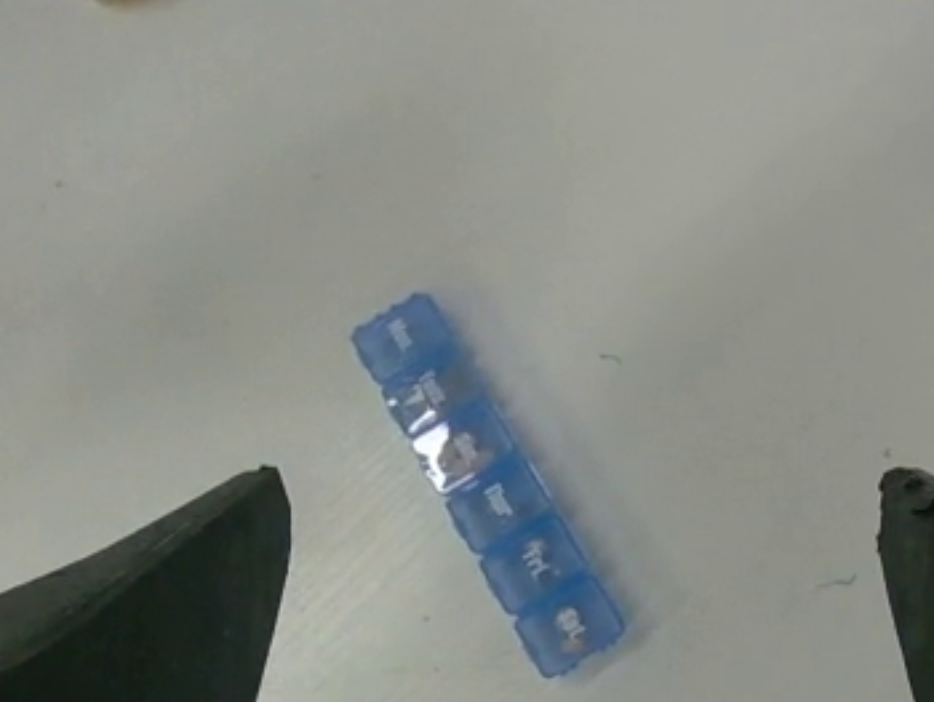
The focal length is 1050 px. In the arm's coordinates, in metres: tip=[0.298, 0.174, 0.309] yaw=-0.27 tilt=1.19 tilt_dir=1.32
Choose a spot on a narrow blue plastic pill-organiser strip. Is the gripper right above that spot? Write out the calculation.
Narrow blue plastic pill-organiser strip: pixel (569, 620)
Going straight down, the gripper lands at: (625, 617)
Error right in the picture ~ -0.022 m
Error up in the picture ~ -0.001 m
Picture right, in the arm's axes = (cos(yaw), sin(yaw)) = (cos(-0.27), sin(-0.27)) = (0.964, -0.267)
Picture up, in the arm's axes = (-sin(yaw), cos(yaw)) = (0.267, 0.964)
Move = error right * picture right + error up * picture up = -0.022 * (0.964, -0.267) + (-0.001) * (0.267, 0.964) = (-0.021, 0.005) m
Target = tip + move = (0.298, 0.174) + (-0.021, 0.005) = (0.277, 0.179) m
Length of the move = sqrt((-0.021)**2 + 0.005**2) = 0.022 m
Lined up (within 0.02 m)? 0.022 >= 0.02, so no
